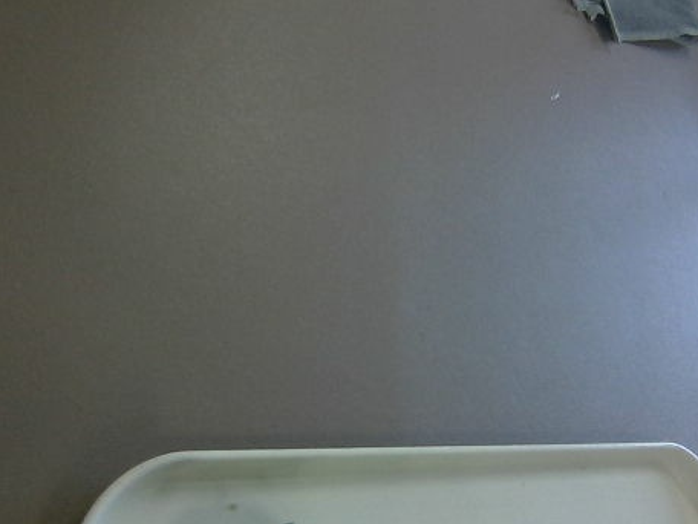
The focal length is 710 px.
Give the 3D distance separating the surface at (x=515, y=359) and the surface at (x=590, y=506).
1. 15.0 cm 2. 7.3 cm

2

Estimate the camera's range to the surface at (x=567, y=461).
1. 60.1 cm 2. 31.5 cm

2

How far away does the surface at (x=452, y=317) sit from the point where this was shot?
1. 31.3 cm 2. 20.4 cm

1

